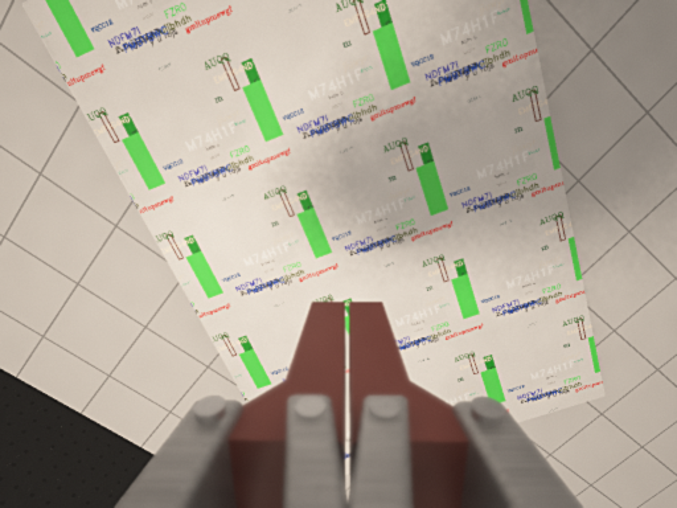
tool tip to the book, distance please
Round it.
about 3in
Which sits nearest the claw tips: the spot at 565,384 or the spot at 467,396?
the spot at 467,396
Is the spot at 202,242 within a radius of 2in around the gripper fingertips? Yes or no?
no
